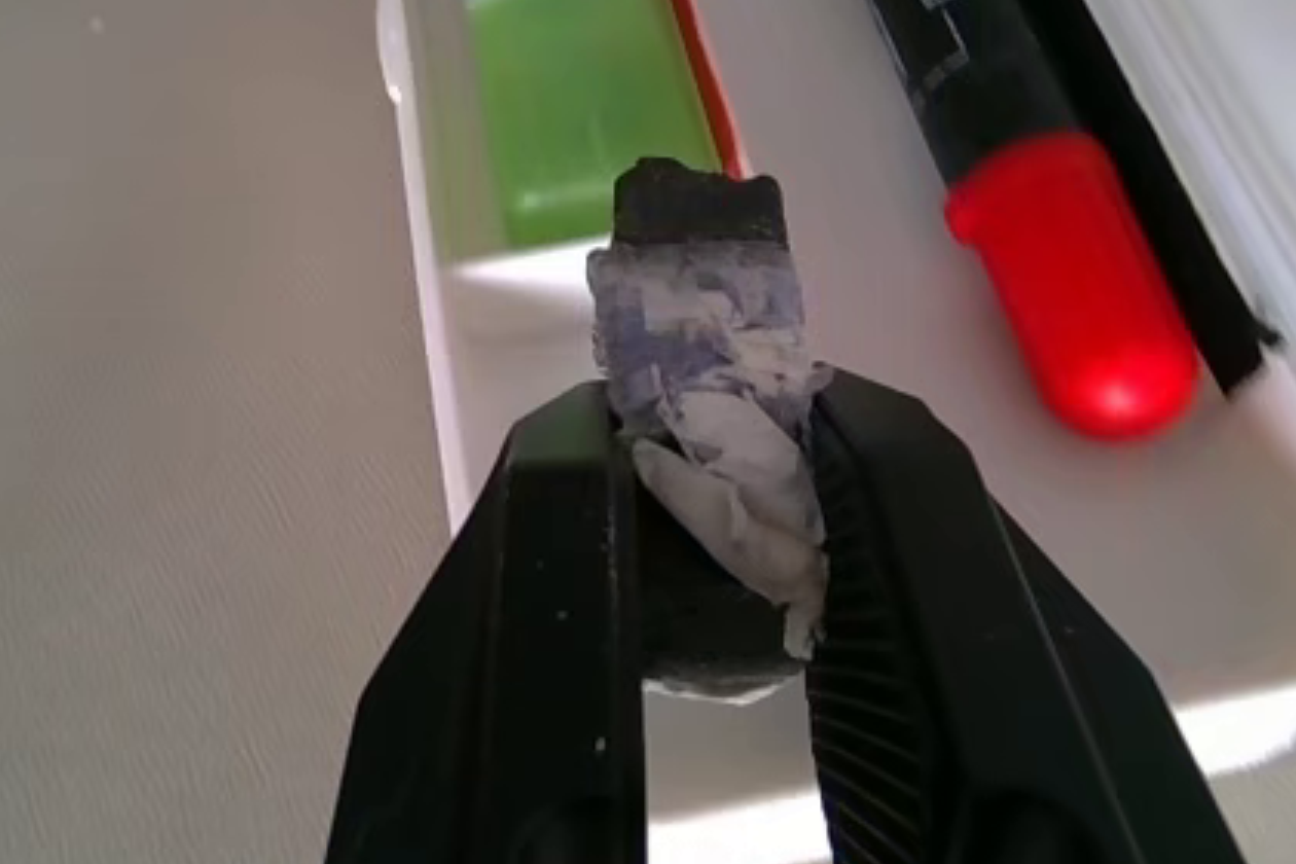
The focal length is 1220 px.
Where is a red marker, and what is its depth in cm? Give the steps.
Position in the image: (1038, 205)
Edge pixels: (909, 94), (1029, 31)
Size in the image = √((1029 − 909)² + (94 − 31)²) = 136 px
Physical size ≈ 1.7 cm
Depth = focal length × physical size / size in the image = 1220 × 1.7 / 136 = 15.2 cm
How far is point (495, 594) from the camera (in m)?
0.068
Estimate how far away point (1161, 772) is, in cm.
6.0
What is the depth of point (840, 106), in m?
0.175
